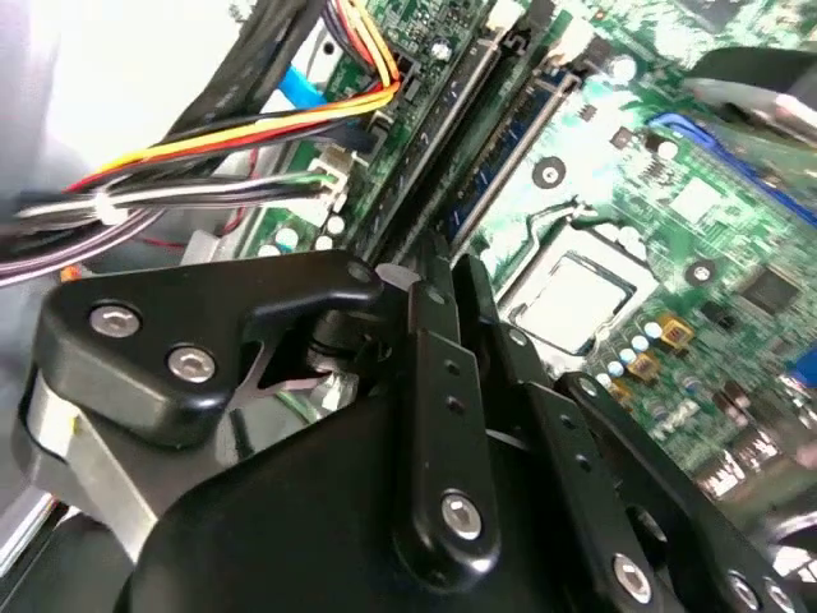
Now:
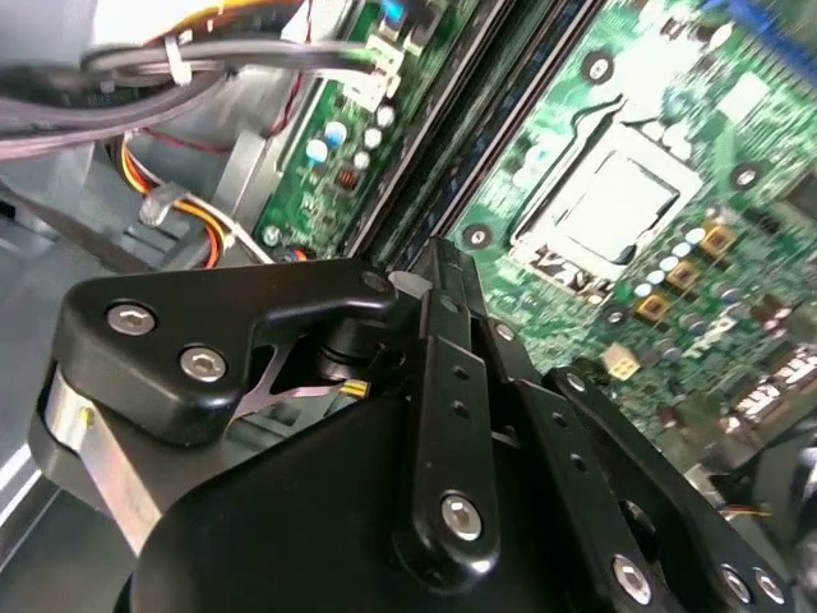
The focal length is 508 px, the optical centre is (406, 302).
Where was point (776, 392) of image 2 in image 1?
[741, 473]
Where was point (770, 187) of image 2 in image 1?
[727, 282]
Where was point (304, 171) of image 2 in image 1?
hidden
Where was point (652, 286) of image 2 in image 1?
[613, 378]
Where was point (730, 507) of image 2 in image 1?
hidden
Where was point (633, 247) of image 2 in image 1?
[592, 340]
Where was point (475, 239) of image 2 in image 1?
hidden
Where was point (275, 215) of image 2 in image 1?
hidden
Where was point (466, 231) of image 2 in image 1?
hidden
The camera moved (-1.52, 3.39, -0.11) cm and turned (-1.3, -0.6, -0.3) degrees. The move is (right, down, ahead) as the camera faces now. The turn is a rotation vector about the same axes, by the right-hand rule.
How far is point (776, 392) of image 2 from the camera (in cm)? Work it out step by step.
Match in image 1: (741, 473)
Lens distortion: small
Without the rotation = (741, 473) rotated by (1.3, 0.6, 0.3) degrees = (745, 463)
Disparity in y = 463 − 392 = 71 px
Pixels from centre = 463 − 302 = 161 px
Depth = (focal length × move down − pixels from centre × move ahead) / disparity = (508 × 3.39 − 161 × (-0.11)) / 71 = (1722.12 − (-17.71)) / 71 = 1739.83 / 71 = 24.5 cm
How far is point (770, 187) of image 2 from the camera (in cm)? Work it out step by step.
Match in image 1: (727, 282)
Lens distortion: small
Without the rotation = (727, 282) rotated by (1.3, 0.6, 0.3) degrees = (735, 272)
Disparity in y = 272 − 187 = 85 px
Pixels from centre = 272 − 302 = -30 px
Depth = (focal length × move down − pixels from centre × move ahead) / disparity = (508 × 3.39 − (-30) × (-0.11)) / 85 = (1722.12 − 3.3) / 85 = 1718.82 / 85 = 20.2 cm
